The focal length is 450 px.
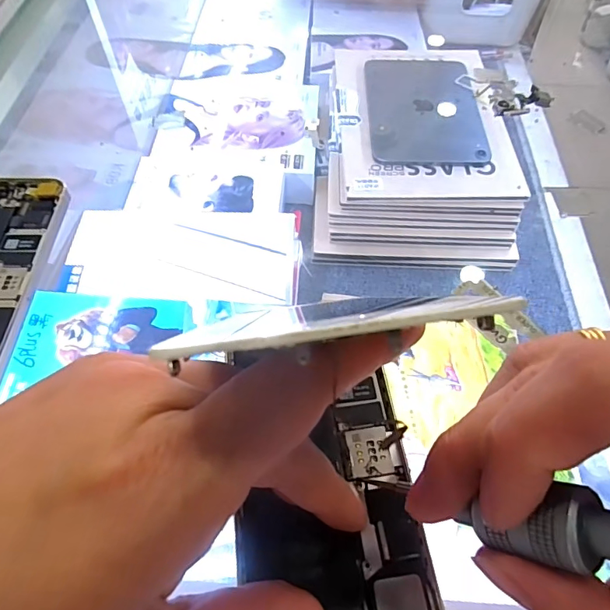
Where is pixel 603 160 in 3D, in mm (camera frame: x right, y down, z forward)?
(1225, -593, 1854)

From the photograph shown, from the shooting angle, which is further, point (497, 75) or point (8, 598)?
point (497, 75)

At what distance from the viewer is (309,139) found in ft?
1.892

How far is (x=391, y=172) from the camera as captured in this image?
0.503m

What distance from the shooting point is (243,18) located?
735mm

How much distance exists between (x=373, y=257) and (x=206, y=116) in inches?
11.56

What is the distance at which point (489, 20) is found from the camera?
0.753 m

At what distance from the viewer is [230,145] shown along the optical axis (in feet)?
1.865

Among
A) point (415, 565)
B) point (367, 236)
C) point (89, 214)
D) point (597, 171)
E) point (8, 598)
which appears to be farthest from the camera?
point (597, 171)

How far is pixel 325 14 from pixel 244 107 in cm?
28.2

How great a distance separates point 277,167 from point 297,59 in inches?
9.62

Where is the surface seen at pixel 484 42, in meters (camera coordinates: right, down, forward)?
(0.310, -0.454, 0.781)

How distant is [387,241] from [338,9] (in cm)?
48.3

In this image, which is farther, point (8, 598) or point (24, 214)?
point (24, 214)

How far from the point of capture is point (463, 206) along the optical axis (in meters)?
0.500

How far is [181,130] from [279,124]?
126mm

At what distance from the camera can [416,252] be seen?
1.770 ft

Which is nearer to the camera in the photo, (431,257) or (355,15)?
(431,257)

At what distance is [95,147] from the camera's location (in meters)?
0.553

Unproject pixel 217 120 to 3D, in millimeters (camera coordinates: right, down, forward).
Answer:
(-115, -244, 595)

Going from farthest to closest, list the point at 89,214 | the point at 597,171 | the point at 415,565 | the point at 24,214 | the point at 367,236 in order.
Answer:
the point at 597,171 → the point at 367,236 → the point at 89,214 → the point at 24,214 → the point at 415,565

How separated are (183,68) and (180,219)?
1.017 ft

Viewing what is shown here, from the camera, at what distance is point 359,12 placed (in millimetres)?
754
